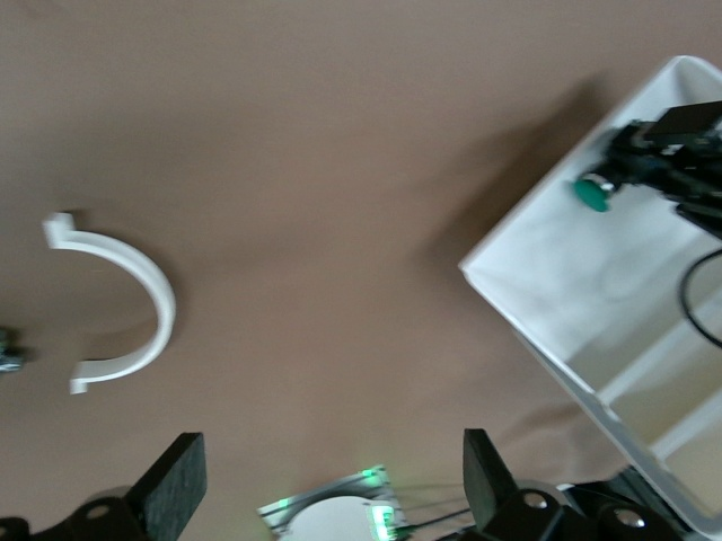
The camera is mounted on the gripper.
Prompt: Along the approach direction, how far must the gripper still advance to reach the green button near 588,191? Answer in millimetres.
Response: 249

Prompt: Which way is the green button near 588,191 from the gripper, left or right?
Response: right

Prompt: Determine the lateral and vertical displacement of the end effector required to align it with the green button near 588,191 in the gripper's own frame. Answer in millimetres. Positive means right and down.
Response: [217, -119]

